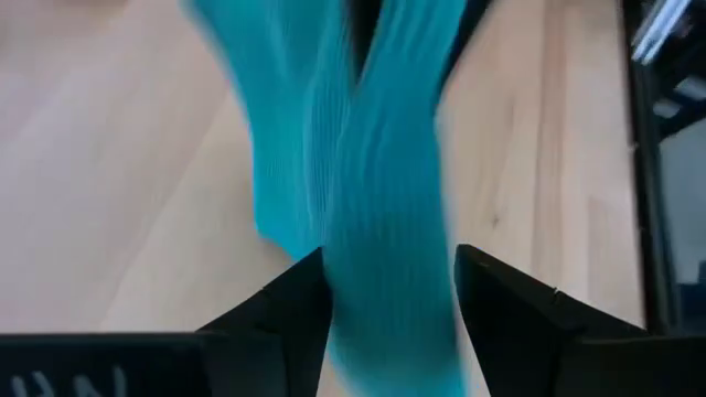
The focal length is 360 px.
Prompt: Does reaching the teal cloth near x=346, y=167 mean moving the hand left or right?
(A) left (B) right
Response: A

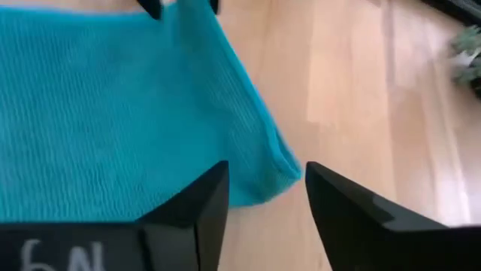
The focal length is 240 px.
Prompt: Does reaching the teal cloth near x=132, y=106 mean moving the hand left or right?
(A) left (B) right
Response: A

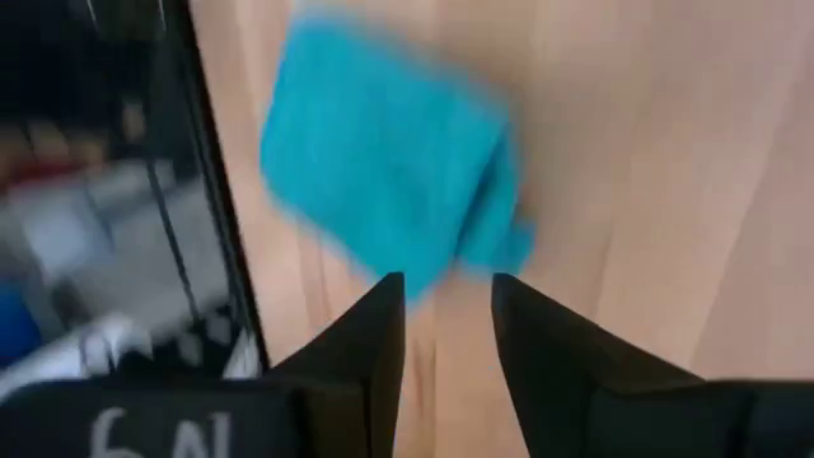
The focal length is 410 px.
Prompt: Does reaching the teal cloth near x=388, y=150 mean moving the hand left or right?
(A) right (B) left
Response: B

